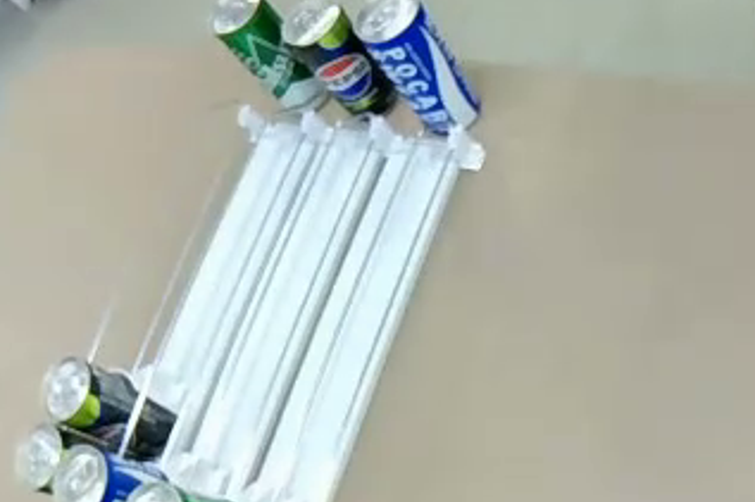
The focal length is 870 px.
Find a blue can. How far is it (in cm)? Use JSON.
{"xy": [396, 29], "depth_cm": 59.1}
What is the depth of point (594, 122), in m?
0.662
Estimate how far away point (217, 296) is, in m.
0.718
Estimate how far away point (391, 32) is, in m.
0.591
